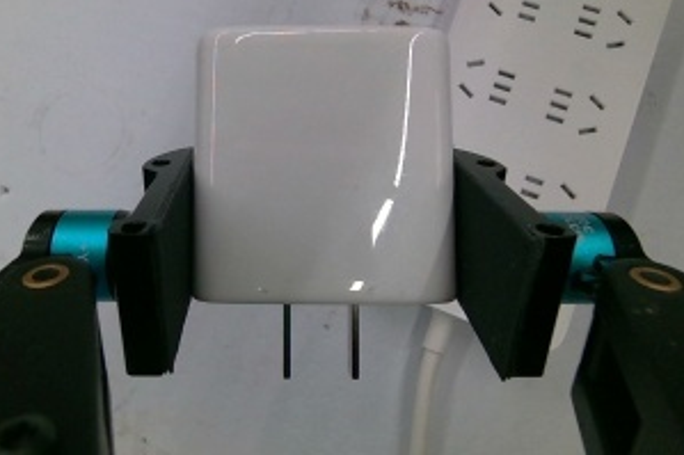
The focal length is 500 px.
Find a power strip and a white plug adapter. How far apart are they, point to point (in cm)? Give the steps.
Power strip: pixel (561, 10), depth: about 22.4 cm
White plug adapter: pixel (323, 152), depth: about 9.1 cm
Gap in the image plane: about 14.2 cm
Depth gap = 22.4 - 9.1 = 13.3 cm
Distance = sqrt(gap in the image plane^2 + depth gap^2) = sqrt(14.2^2 + 13.3^2) = 19.5 cm
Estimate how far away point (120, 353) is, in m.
0.245
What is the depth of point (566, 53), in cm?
22.0
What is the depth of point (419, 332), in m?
0.231
